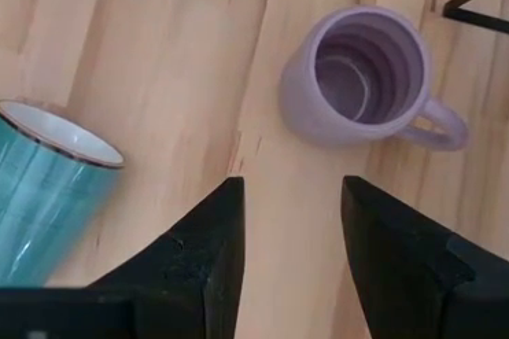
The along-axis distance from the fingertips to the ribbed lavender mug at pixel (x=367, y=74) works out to 0.252 metres.
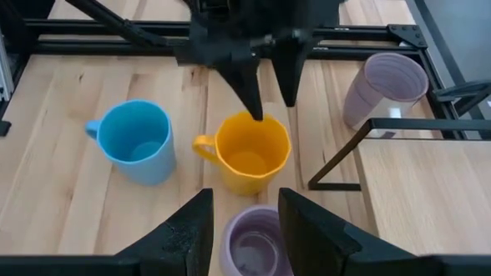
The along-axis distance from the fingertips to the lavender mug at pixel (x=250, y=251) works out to 0.184 metres.
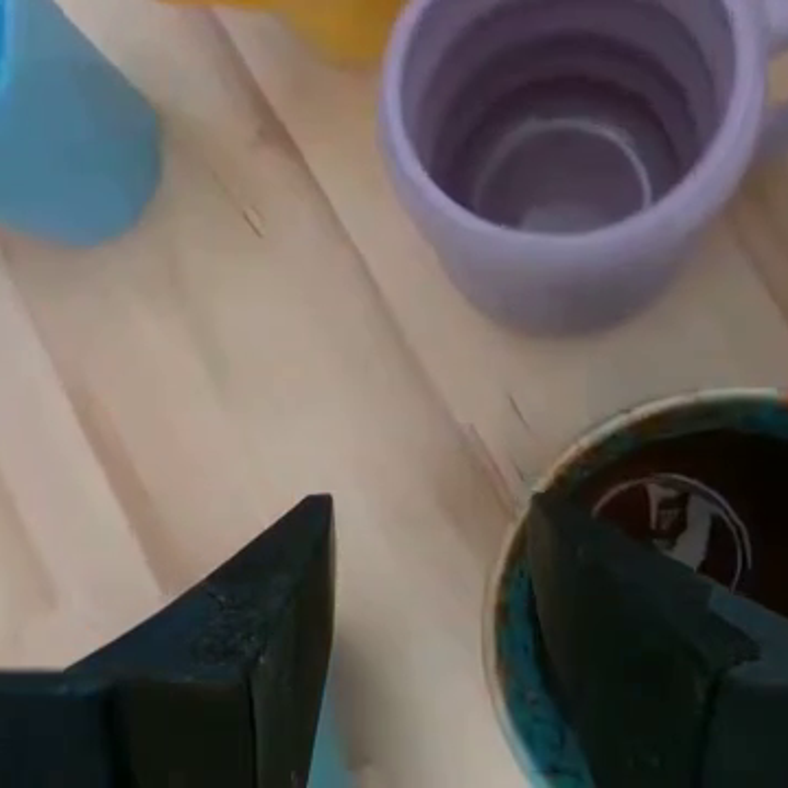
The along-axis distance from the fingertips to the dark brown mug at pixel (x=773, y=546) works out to 0.089 metres.
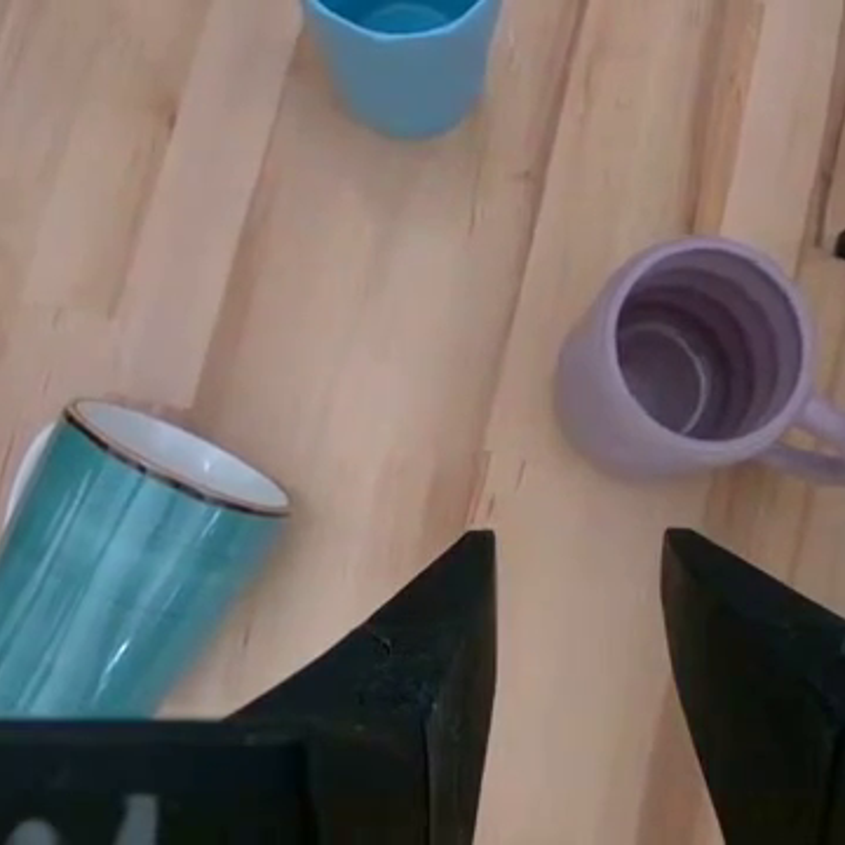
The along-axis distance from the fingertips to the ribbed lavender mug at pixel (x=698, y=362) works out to 0.256 metres.
